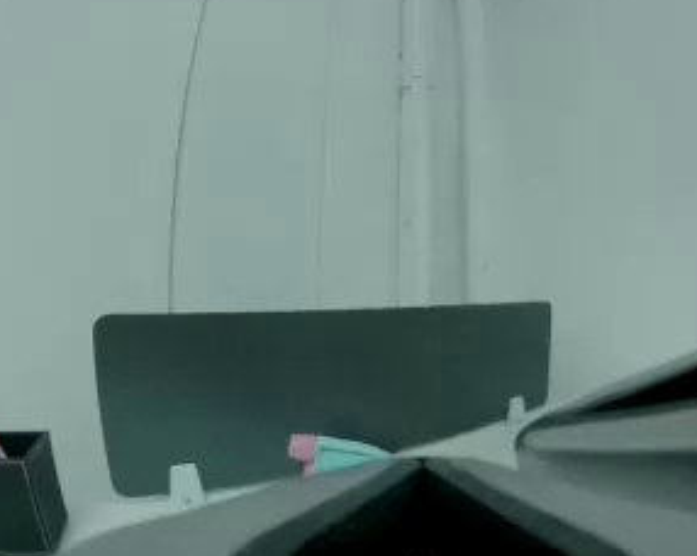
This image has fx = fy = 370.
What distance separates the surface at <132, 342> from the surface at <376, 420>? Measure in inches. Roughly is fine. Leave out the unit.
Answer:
14
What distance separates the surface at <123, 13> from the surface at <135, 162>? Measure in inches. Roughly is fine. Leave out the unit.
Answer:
12
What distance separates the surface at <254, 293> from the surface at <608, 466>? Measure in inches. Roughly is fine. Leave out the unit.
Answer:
28
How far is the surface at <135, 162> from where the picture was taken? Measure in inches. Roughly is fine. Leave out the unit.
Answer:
24
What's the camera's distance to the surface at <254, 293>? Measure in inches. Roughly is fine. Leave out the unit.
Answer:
29
